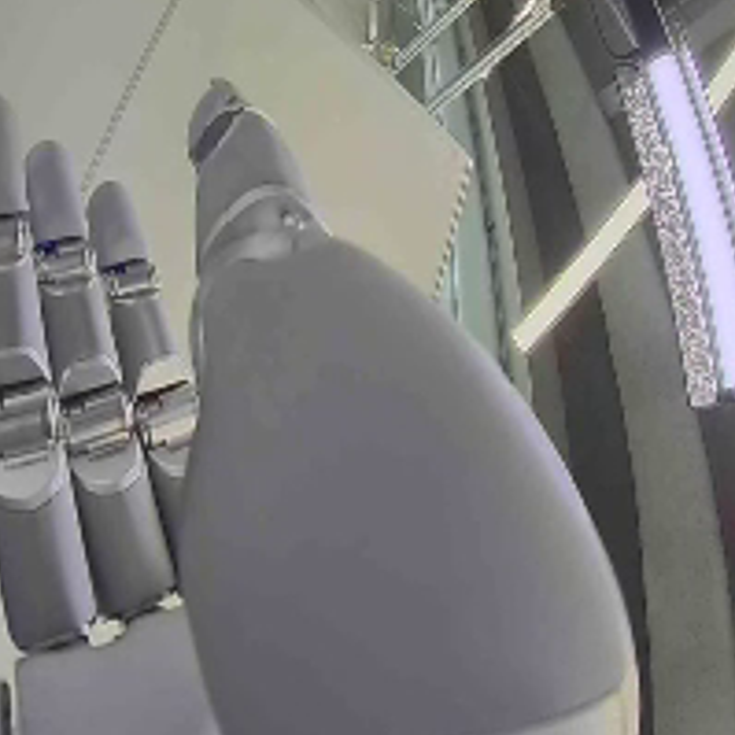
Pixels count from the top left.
the spot at [644, 589] distance from lens: 1.84 meters
the spot at [544, 208] distance from lens: 2.61 meters
the spot at [452, 179] distance from lens: 1.45 meters
the spot at [256, 38] distance from lens: 1.11 meters
the spot at [570, 20] distance from lens: 2.71 meters
the spot at [626, 559] distance from lens: 1.92 meters
the spot at [626, 559] / the spot at [544, 208] distance: 1.48 meters
